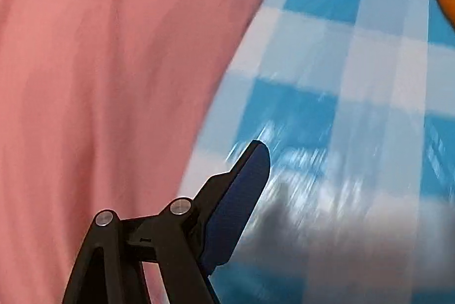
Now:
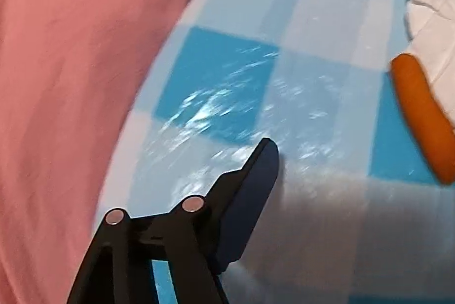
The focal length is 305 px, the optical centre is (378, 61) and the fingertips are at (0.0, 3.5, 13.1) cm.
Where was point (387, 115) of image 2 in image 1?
[434, 15]
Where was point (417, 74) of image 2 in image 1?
out of view
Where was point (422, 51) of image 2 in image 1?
out of view
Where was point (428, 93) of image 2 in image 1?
out of view
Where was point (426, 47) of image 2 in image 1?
out of view
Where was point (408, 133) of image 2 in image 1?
[447, 19]
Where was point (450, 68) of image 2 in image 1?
out of view
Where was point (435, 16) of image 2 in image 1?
out of view
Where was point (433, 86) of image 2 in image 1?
out of view
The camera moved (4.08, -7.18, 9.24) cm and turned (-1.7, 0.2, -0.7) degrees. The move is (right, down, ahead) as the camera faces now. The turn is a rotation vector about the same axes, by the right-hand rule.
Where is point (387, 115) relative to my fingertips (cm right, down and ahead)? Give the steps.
Same point in image 1: (434, 15)
Lens distortion: small
Without the rotation = (434, 15) rotated by (1.7, -0.2, 0.7) degrees = (434, 6)
Shift in y = 6 - 115 = -109 px
Pixels from centre = 6 - 61 = -55 px
Depth = (focal length * move down - pixels from centre * move ahead) / shift = (305 * (-7.18) - (-55) * 9.24) / (-109) = (-2189.9 - (-508.2)) / (-109) = -1681.7 / (-109) = 15.4 cm
Right of the camera = (x - centre x) * depth / focal length = (387 - 378) * 15.4 / 305 = 0.5 cm
Down from the camera = (y - centre y) * depth / focal length = (115 - 61) * 15.4 / 305 = 2.7 cm
Offset = (right, down, depth) - fingertips = (0.5, 2.7, 15.4) - (0.0, 3.5, 13.1) = (0.5, -0.8, 2.3) cm
Between the fingers? no
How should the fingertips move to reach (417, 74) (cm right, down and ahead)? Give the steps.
Same point in image 1: out of view, so can't triangulate
Depth ≈ 14.5 cm
Right of the camera = (x - centre x) * depth / focal length = (417 - 378) * 14.5 / 305 = 1.9 cm
Down from the camera = (y - centre y) * depth / focal length = (74 - 61) * 14.5 / 305 = 0.6 cm
Offset = (right, down, depth) - fingertips = (1.9, 0.6, 14.5) - (0.0, 3.5, 13.1) = (1.9, -2.9, 1.4) cm
Between the fingers? no
